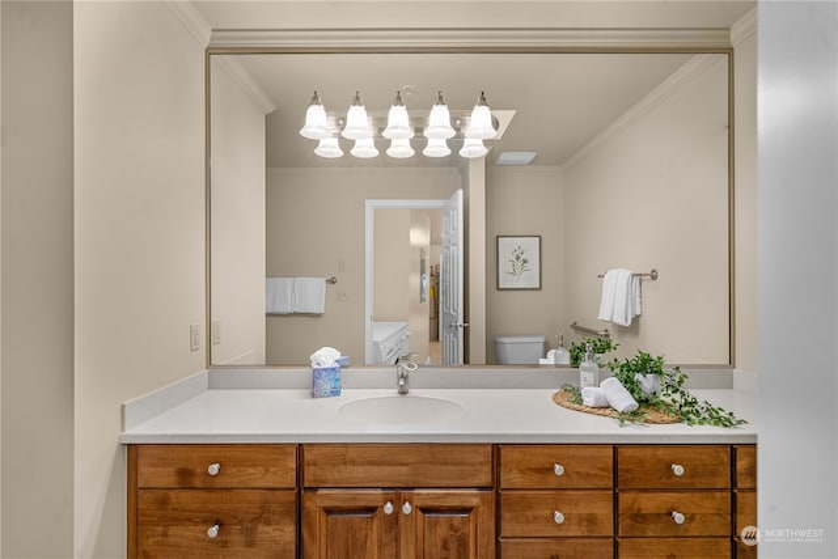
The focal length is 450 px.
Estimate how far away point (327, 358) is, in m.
1.832
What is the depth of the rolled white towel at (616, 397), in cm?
154.5
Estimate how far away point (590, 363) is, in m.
1.779
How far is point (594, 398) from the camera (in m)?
1.596
